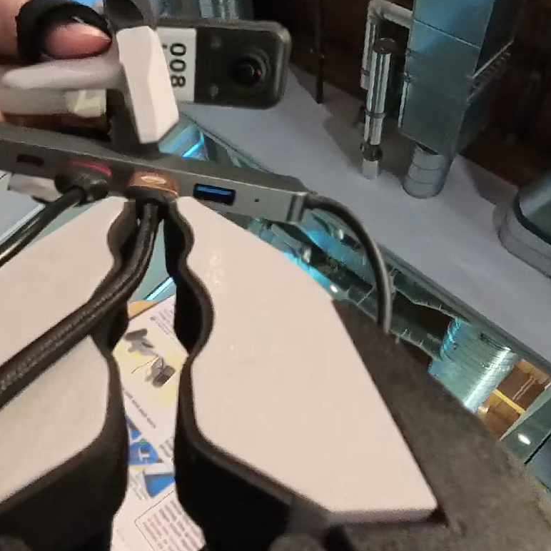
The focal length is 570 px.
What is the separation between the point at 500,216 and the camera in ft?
10.921

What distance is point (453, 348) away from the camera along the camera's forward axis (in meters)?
4.503

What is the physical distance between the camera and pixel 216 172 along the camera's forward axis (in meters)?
0.170

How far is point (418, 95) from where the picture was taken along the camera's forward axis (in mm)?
2754

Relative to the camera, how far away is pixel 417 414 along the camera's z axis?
0.271ft

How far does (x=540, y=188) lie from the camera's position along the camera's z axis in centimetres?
286.8

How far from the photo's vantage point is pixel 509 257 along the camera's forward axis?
126.41 inches

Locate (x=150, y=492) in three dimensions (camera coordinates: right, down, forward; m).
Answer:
(-0.124, 0.203, 0.546)

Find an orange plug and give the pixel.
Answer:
(152, 180)

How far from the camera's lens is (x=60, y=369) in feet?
0.262

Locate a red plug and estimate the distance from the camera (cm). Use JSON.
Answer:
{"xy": [88, 170], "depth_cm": 15.7}
